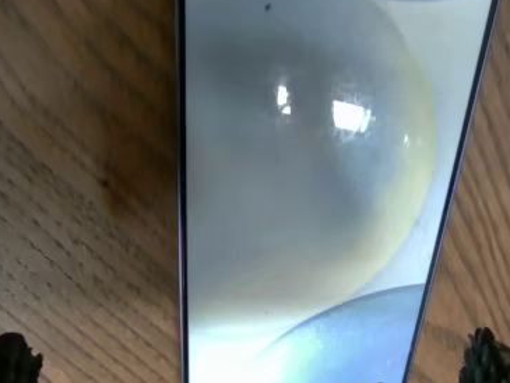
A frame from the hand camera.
The sideways and vertical offset from the gripper's axis to the phone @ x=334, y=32 is 19 millimetres to the right and 61 millimetres up.
From the lens, the phone is about 105 millimetres away.
